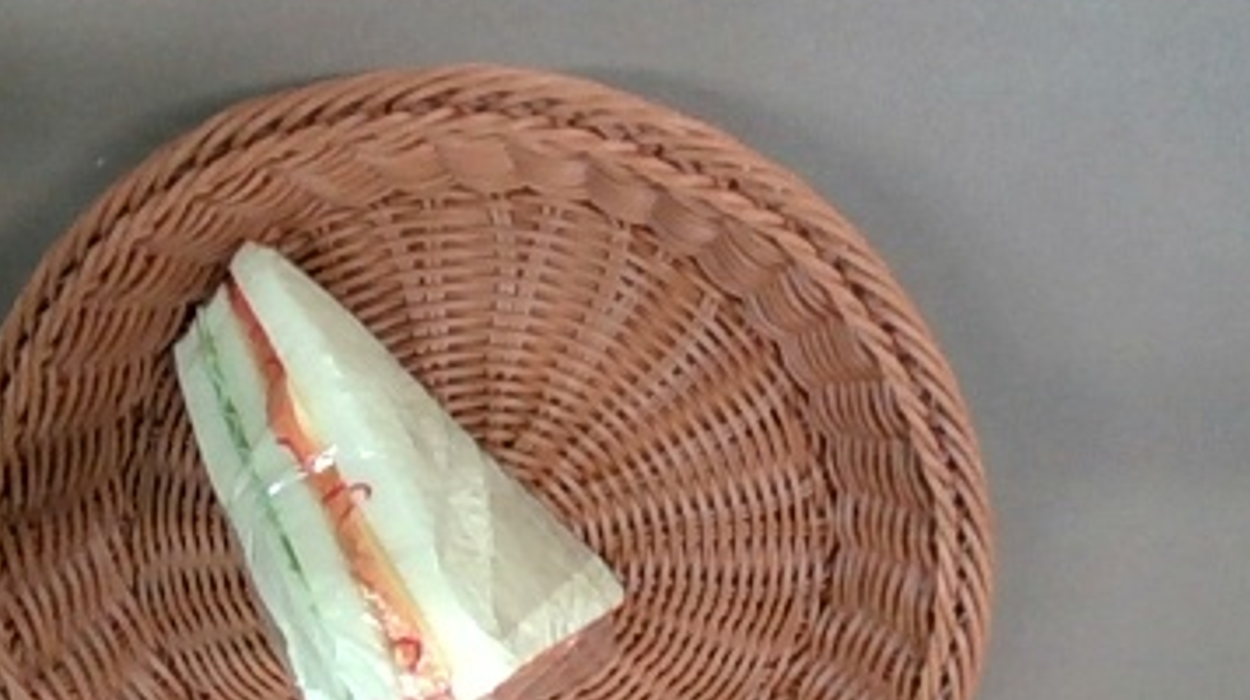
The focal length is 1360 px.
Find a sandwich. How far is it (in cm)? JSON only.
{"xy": [376, 526], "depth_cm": 32.6}
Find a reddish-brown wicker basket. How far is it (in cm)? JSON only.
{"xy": [810, 607], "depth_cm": 42.1}
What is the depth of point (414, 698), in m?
0.307
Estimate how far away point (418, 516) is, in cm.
32.5
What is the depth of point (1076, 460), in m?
0.420
